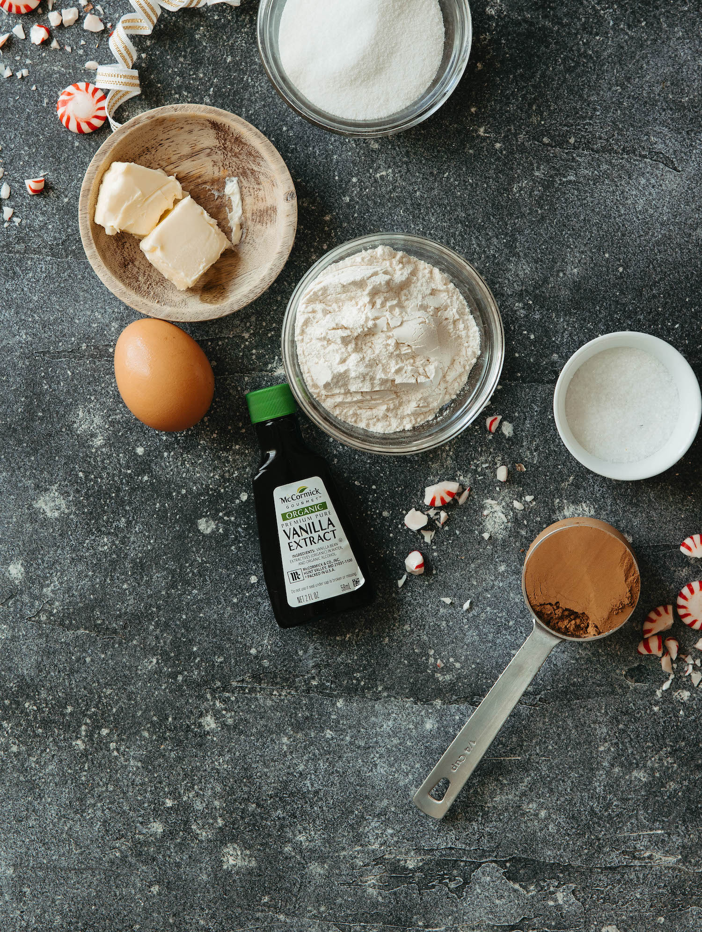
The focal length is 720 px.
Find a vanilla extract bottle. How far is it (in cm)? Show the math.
Location: (302, 520)
Edge pixels: (268, 388), (326, 617)
Size in the image = sqrt((326 - 268)^2 + (617 - 388)^2) = 236 px
Physical size ≈ 11.4 cm
Distance from the camera = focal length * physical size / size in the image = 720 * 11.4 / 236 = 34.8 cm
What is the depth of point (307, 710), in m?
0.37
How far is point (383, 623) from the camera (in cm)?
36.8
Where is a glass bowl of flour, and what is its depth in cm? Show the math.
Location: (415, 352)
Edge pixels: (296, 289), (487, 399)
Size in the image = sqrt((487 - 296)^2 + (399 - 289)^2) = 220 px
Physical size ≈ 10.5 cm
Distance from the camera = focal length * physical size / size in the image = 720 * 10.5 / 220 = 34.4 cm
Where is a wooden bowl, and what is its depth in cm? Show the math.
Location: (203, 178)
Edge pixels: (173, 320), (216, 109)
Size in the image = sqrt((216 - 173)^2 + (320 - 109)^2) = 215 px
Physical size ≈ 10.4 cm
Distance from the camera = focal length * physical size / size in the image = 720 * 10.4 / 215 = 34.8 cm
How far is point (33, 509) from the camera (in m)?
0.37
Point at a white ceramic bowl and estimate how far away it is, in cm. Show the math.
Location: (681, 427)
Edge pixels: (598, 338), (668, 468)
Size in the image = sqrt((668 - 598)^2 + (468 - 338)^2) = 148 px
Physical size ≈ 6.8 cm
Distance from the camera = focal length * physical size / size in the image = 720 * 6.8 / 148 = 33.1 cm
